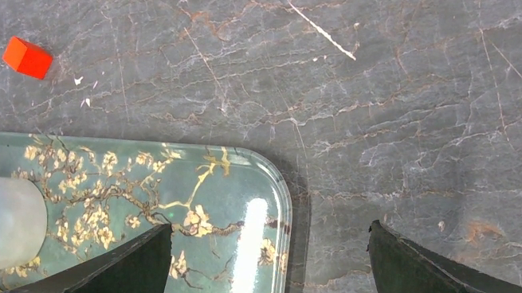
Operator: Which way, right or left, is the wrong direction to pan the camera to centre the tray located at (119, 186)?
a. left b. right
Robot: b
Operator: A puck slides from the tray located at (119, 186) horizontally toward the left border of the image. Will it go over the image's central vertical line?
a. no b. yes
Robot: a
Operator: Were the orange block located at (25, 56) dragged directly away from the gripper, would it drift right or left in this view?
a. right b. left
Robot: b
